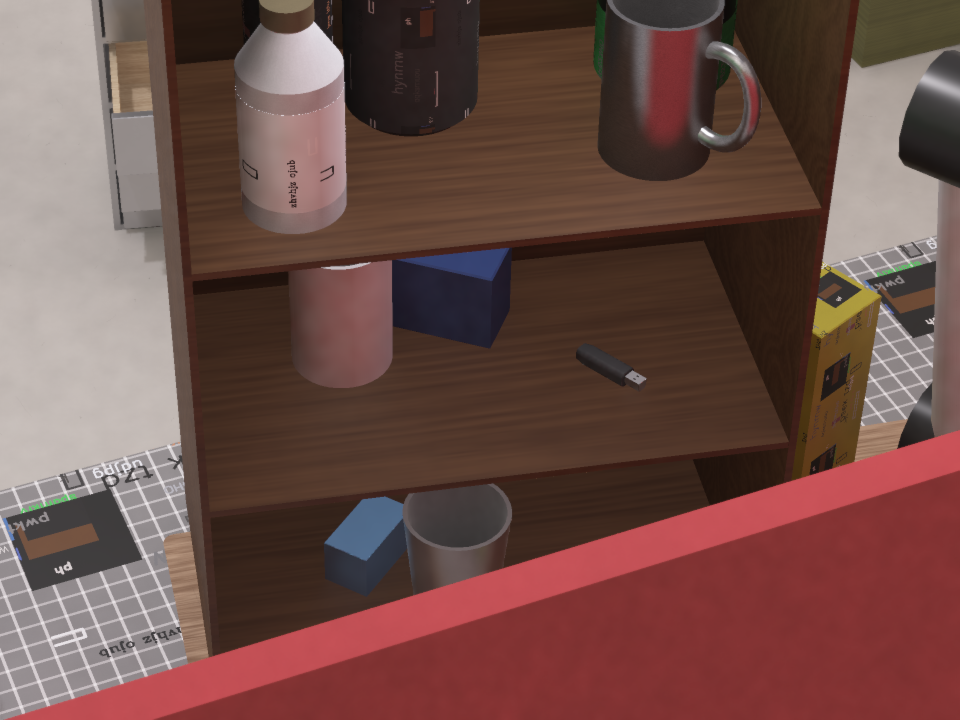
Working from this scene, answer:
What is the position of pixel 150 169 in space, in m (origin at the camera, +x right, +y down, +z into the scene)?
(-0.383, -0.221, 2.826)

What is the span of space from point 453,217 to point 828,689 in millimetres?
483

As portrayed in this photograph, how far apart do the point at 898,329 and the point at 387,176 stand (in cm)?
63.3

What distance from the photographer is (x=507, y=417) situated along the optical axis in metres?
1.560

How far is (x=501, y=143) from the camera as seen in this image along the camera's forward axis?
4.815 feet

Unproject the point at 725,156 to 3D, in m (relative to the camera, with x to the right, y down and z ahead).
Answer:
(0.148, -0.122, 1.462)

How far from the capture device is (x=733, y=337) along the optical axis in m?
1.625

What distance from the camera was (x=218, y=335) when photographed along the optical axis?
1616 mm

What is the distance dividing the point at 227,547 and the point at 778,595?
32.60 inches

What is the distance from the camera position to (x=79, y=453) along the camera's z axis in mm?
2755

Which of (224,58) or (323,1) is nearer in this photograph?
(323,1)

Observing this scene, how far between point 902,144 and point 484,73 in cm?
27.5

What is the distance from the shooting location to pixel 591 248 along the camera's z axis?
1.688m

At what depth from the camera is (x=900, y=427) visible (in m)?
1.846

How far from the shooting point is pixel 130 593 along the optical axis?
1701 mm

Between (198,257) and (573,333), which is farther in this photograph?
(573,333)

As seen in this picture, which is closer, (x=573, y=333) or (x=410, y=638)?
(x=410, y=638)

